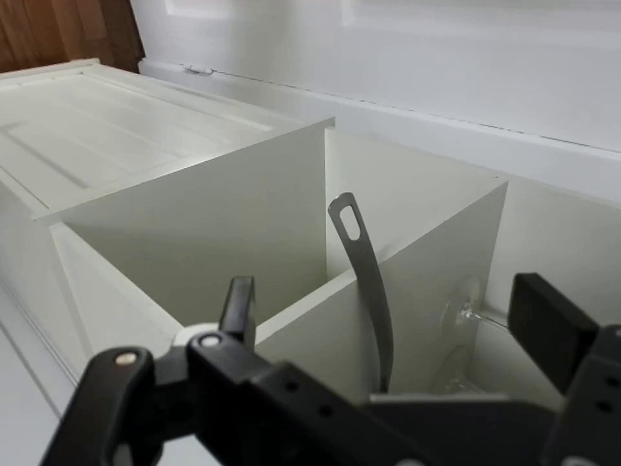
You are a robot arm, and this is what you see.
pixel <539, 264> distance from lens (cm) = 49
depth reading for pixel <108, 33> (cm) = 119
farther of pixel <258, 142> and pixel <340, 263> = pixel <340, 263>
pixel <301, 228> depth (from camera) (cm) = 67
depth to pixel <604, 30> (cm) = 52
